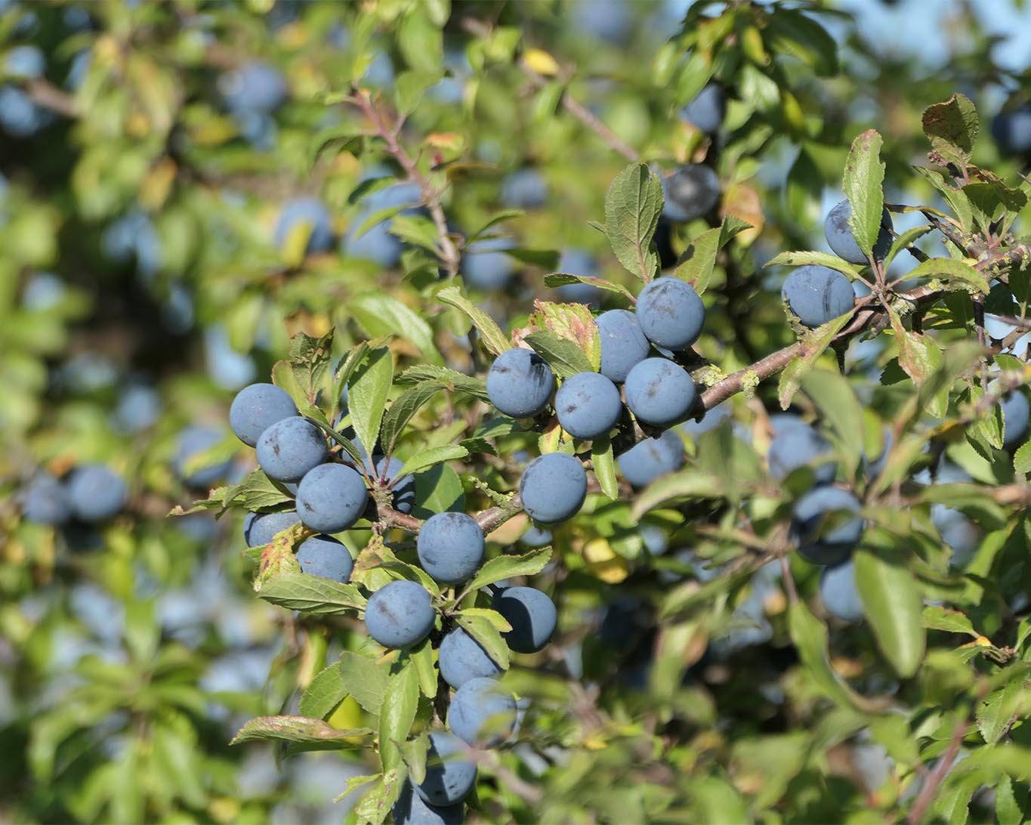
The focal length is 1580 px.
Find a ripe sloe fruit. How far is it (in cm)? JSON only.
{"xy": [832, 536], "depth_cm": 25.1}
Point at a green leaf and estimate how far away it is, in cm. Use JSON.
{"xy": [295, 731], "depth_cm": 28.3}
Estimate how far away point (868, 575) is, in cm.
24.0
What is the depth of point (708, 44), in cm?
36.6
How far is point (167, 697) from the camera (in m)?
0.420
